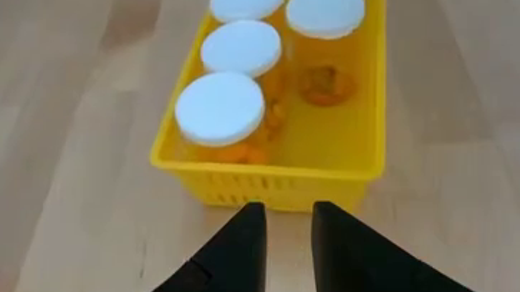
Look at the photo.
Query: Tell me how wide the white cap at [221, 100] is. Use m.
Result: 0.04 m
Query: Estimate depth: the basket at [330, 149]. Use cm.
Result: 28 cm
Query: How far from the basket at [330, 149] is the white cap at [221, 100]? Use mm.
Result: 85 mm
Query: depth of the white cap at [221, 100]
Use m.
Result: 0.23 m
